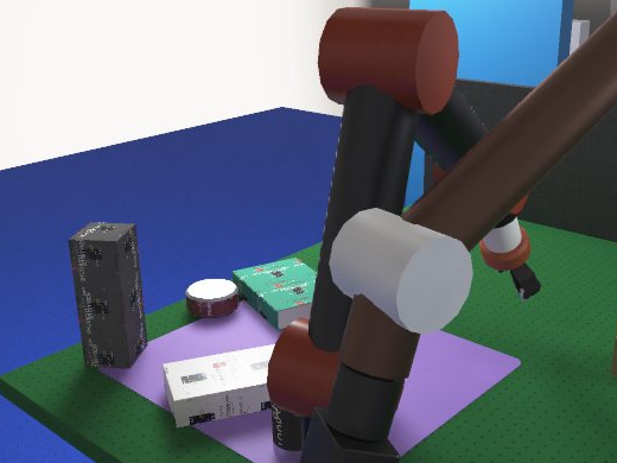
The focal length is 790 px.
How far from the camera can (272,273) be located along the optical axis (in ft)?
4.434

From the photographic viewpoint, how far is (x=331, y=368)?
70.0 centimetres

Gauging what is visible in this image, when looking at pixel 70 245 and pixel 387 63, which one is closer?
pixel 387 63

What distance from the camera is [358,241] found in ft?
1.747

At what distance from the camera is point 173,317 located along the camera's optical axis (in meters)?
1.282

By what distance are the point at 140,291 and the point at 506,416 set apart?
53.6 centimetres

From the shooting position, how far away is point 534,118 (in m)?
0.557

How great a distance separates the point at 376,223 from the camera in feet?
1.757

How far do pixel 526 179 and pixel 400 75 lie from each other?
17.1 centimetres

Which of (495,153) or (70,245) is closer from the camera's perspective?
(495,153)

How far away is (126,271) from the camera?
110.0cm

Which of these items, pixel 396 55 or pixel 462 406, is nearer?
pixel 396 55

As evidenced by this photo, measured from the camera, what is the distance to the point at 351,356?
0.533 meters

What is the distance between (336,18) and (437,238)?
0.949ft

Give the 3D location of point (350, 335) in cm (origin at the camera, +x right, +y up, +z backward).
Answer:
(2.8, -7.0, -53.5)

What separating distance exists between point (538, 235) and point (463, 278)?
3.680 ft

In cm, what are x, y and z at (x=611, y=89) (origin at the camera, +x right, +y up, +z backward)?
(22.1, 10.3, -57.2)
